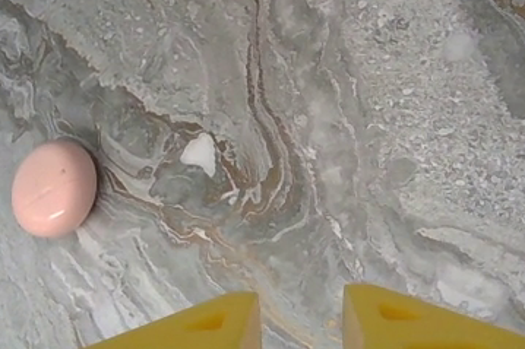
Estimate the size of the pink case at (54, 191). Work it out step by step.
Actual size ≈ 4.8 cm
Edges: (54, 140), (54, 237)
Size in the image = 237 - 140 = 97 px
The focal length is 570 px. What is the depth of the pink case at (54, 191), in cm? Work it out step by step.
Distance = focal length * actual size / size in the image = 570 * 4.8 / 97 = 28.2 cm
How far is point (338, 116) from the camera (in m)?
0.245
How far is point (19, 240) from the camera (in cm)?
31.2
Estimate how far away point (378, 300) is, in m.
0.084
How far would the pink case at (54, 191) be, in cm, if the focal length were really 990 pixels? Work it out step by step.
Distance = focal length * actual size / size in the image = 990 * 4.8 / 97 = 49.0 cm
